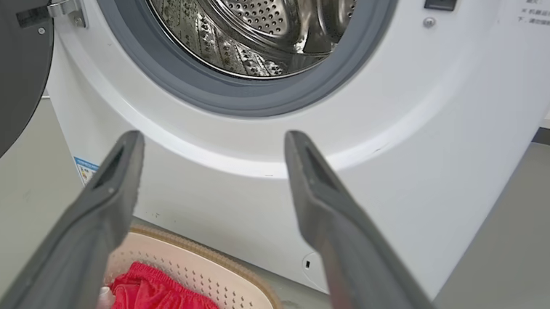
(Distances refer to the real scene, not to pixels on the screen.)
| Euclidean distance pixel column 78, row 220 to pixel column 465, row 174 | 39 centimetres |
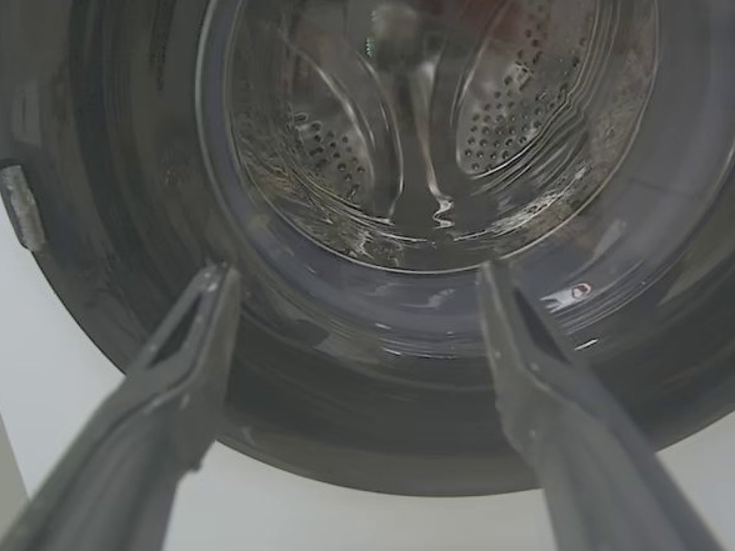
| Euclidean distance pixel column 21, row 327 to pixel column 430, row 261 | 27 centimetres |
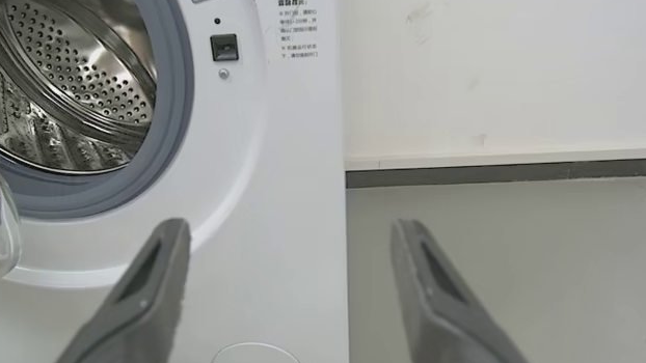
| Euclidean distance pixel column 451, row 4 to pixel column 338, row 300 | 67 centimetres |
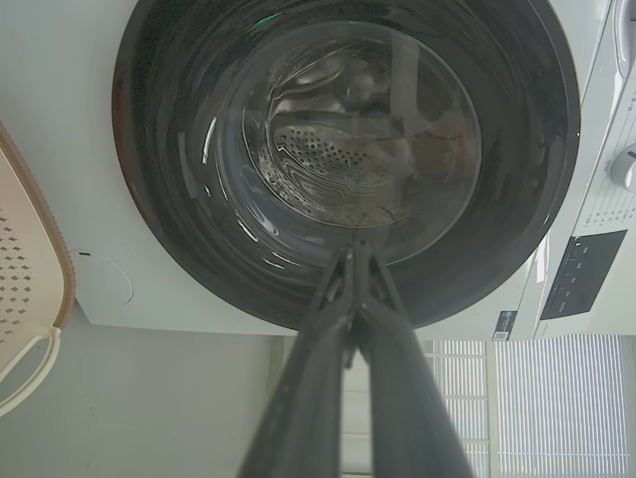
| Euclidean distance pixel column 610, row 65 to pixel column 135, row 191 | 54 centimetres |
